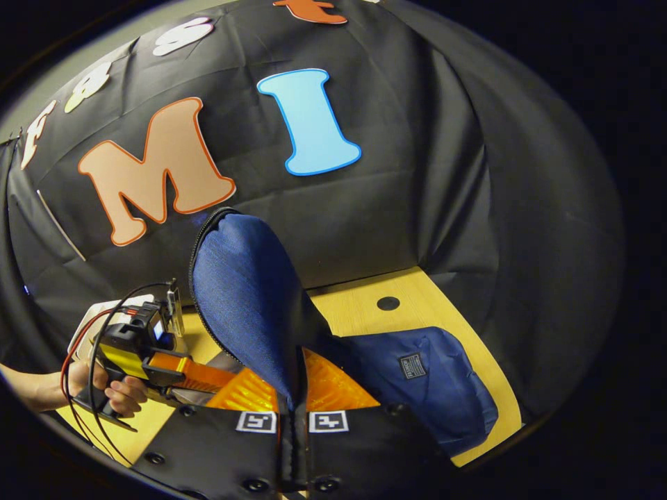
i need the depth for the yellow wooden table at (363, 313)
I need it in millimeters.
554 millimeters.
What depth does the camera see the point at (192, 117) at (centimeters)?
38 centimeters.
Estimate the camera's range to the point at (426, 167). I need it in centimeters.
59 centimeters.
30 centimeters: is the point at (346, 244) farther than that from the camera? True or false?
True.
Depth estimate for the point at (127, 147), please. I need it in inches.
13 inches.
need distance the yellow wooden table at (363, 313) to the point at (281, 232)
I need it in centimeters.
31 centimeters.
